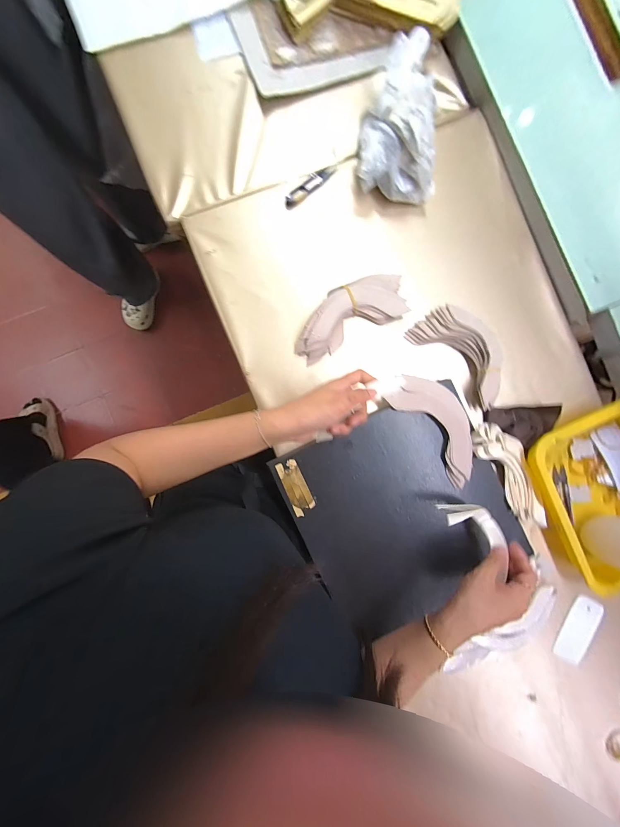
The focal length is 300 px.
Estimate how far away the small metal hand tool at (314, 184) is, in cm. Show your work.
Edge pixels: (285, 207), (336, 164)
Real span across the view ≈ 10.5 cm
Apparent span = √((336 − 285)² + (207 − 164)²) = 67 px
Depth = focal length × real span ÷ apparent span = 300 × 10.5 ÷ 67 = 47.0 cm
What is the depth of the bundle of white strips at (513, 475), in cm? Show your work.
Edge pixels: (478, 424), (546, 528)
Real span across the view ≈ 18.7 cm
Apparent span = √((546 − 478)² + (528 − 424)²) = 124 px
Depth = focal length × real span ÷ apparent span = 300 × 18.7 ÷ 124 = 45.2 cm
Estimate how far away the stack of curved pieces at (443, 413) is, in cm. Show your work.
Edge pixels: (387, 379), (469, 480)
Real span across the view ≈ 19.2 cm
Apparent span = √((469 − 387)² + (480 − 379)²) = 130 px
Depth = focal length × real span ÷ apparent span = 300 × 19.2 ÷ 130 = 44.3 cm
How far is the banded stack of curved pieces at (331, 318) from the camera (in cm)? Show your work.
Edge pixels: (295, 341), (400, 286)
Real span across the view ≈ 18.0 cm
Apparent span = √((400 − 295)² + (341 − 286)²) = 119 px
Depth = focal length × real span ÷ apparent span = 300 × 18.0 ÷ 119 = 45.4 cm
